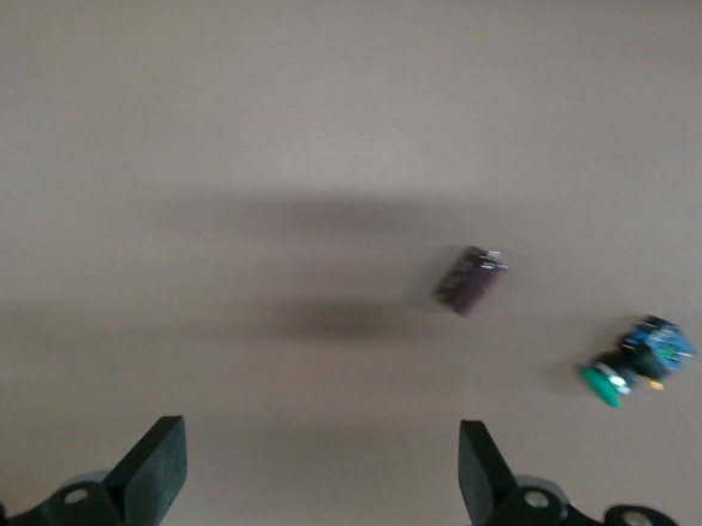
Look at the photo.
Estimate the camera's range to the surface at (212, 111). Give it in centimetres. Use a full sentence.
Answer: From the viewpoint of this photo, the surface at (212, 111) is 36.3 cm away.
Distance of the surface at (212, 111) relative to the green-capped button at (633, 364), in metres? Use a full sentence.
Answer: Measured in 3D, the distance from the green-capped button at (633, 364) to the surface at (212, 111) is 0.393 m.
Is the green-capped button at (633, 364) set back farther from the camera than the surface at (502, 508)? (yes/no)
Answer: yes
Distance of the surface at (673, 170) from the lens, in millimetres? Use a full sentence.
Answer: In this image, the depth of the surface at (673, 170) is roughly 362 mm.
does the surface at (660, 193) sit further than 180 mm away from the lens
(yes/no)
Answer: yes
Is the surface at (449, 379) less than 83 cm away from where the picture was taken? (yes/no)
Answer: yes
